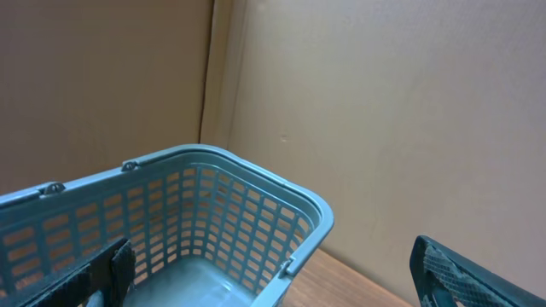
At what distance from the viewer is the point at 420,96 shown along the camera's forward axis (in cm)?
53.9

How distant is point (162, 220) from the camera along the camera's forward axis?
0.502m

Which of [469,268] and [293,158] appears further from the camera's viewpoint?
[293,158]

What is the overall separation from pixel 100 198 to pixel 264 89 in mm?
473

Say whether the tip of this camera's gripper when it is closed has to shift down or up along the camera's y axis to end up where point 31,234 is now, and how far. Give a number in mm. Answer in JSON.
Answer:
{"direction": "down", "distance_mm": 61}

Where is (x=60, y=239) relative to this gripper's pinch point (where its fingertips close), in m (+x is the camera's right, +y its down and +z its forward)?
(-0.277, 0.077, 0.262)

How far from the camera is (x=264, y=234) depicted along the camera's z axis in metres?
0.493

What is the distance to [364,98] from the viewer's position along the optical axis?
23.55 inches

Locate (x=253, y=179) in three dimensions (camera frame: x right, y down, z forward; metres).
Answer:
(-0.034, 0.044, 0.484)

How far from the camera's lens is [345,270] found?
2.278ft

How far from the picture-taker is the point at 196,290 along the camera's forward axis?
1.733ft

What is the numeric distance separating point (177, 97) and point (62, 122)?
24.3cm

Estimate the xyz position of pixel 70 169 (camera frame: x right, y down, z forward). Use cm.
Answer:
(-38.9, 2.9, 52.4)

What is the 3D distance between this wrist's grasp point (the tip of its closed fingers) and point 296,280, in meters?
0.602

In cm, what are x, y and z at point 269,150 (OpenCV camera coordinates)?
(-1.2, -1.1, 77.8)

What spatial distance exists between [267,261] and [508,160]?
18.50 inches

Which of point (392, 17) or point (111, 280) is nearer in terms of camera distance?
point (111, 280)

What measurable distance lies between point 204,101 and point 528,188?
0.713 m

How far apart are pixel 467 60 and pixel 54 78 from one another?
2.315 ft

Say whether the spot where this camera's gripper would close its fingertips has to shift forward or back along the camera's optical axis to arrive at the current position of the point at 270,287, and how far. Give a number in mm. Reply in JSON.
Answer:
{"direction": "forward", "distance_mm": 178}

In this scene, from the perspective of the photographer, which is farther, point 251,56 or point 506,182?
point 251,56

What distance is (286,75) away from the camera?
0.689 m

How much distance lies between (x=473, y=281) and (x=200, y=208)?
52.5cm

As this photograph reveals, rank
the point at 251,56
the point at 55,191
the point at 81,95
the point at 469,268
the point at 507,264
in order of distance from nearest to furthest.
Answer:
the point at 469,268 → the point at 55,191 → the point at 81,95 → the point at 507,264 → the point at 251,56

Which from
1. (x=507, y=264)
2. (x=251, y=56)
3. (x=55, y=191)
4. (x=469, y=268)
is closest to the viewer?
(x=469, y=268)

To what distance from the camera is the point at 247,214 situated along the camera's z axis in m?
0.527

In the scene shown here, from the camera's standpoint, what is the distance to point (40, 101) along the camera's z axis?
1.468 ft
